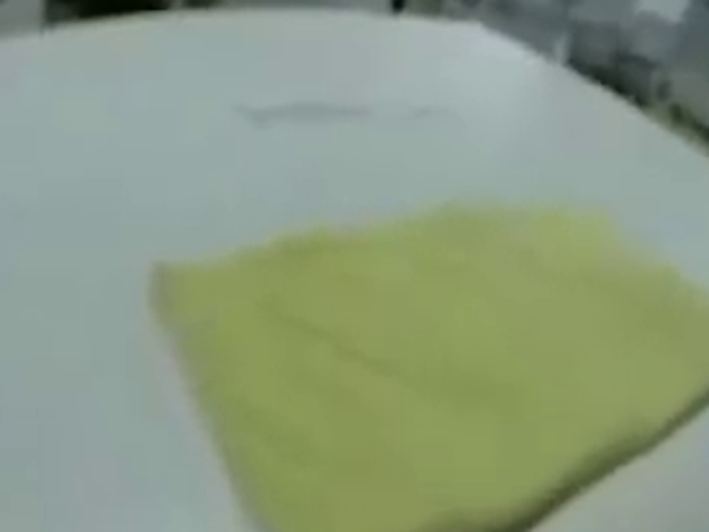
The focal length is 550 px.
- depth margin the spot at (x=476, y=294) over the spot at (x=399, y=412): 85 millimeters
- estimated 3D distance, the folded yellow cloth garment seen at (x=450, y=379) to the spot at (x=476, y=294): 79 millimeters
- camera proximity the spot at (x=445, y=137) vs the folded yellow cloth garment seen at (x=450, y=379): the folded yellow cloth garment seen at (x=450, y=379)
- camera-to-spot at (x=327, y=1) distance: 2292 millimeters
